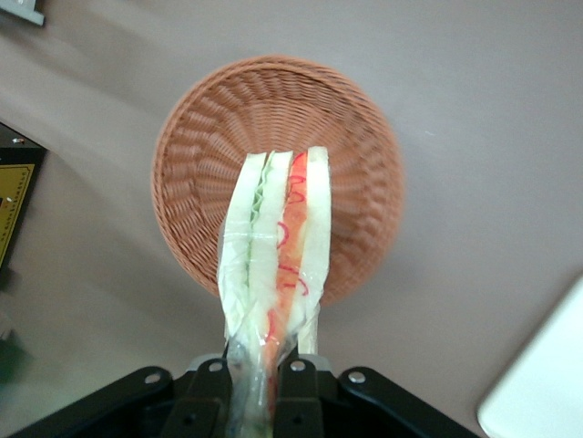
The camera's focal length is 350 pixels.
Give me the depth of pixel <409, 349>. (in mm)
476

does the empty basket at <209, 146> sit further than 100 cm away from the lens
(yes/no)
no

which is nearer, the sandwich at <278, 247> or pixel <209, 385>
pixel <209, 385>

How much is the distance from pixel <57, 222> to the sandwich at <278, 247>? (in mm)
502

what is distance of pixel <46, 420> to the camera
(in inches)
3.6

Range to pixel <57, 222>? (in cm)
51.7

